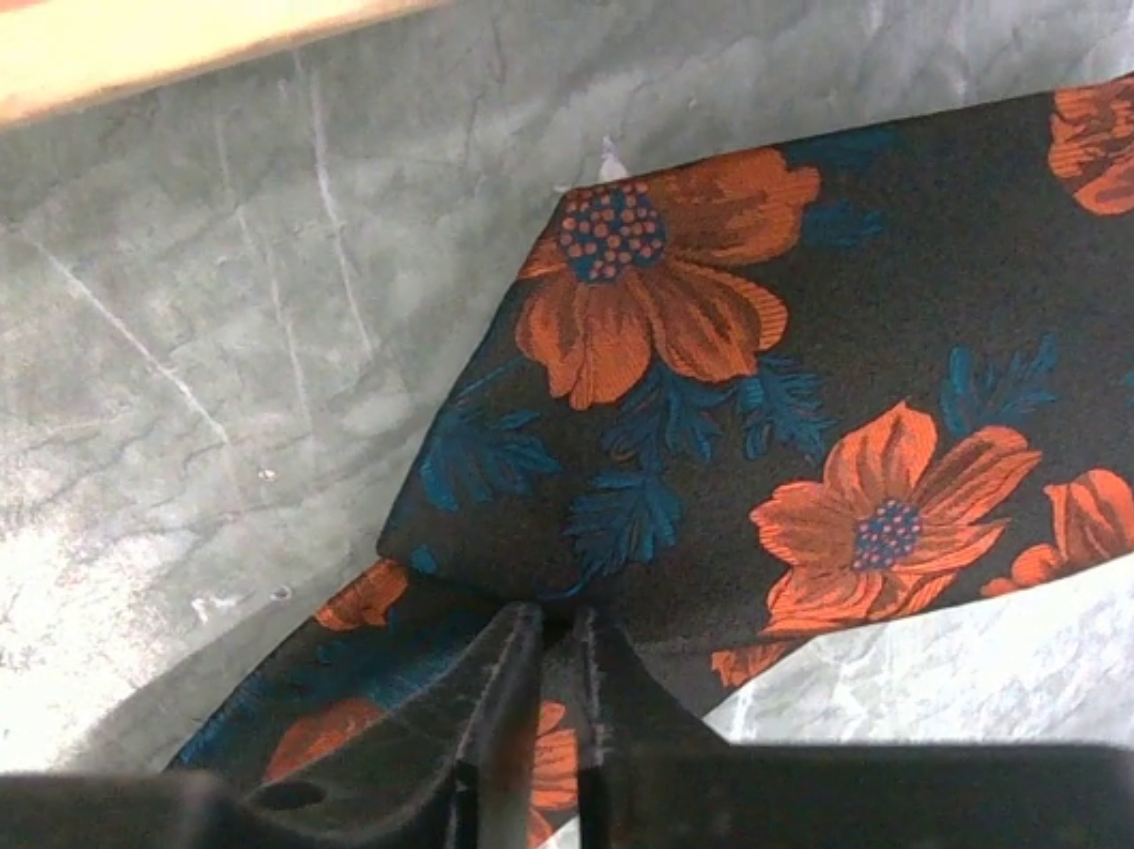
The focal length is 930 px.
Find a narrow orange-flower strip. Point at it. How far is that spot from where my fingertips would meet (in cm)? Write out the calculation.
Where the fingertips would meet: at (558, 625), depth: about 14.9 cm
Narrow orange-flower strip: at (876, 529), depth: about 15.0 cm
Ahead = object depth - fingertip depth = 15.0 - 14.9 = 0.1 cm
Right of the fingertips: about 5.1 cm
Down from the fingertips: about -1.5 cm
Straight-line distance = sqrt(ahead^2 + right^2 + down^2) = sqrt(0.1^2 + 5.1^2 + (-1.5)^2) = 5.3 cm
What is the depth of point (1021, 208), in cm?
13.7
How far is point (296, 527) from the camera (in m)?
0.136
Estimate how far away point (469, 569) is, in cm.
14.3
